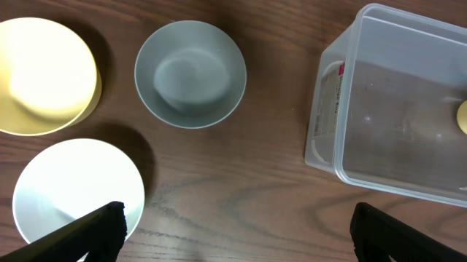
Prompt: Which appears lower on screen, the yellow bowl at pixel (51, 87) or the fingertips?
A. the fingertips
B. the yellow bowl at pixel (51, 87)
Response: A

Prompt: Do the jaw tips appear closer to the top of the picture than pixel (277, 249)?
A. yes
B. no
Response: A

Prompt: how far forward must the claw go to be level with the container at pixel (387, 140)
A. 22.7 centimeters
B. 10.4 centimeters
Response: A

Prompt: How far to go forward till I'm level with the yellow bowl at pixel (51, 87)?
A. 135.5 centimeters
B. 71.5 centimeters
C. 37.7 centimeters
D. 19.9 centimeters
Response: D

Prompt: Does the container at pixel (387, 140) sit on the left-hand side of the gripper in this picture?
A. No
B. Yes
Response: A

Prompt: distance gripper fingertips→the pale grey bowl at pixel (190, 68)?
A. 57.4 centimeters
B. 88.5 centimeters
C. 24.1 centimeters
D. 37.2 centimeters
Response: C

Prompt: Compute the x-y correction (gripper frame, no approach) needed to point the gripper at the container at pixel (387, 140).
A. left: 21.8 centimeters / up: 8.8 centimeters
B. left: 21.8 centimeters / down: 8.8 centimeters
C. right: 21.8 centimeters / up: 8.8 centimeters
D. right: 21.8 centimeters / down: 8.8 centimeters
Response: D

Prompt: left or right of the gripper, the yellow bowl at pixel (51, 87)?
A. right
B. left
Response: B

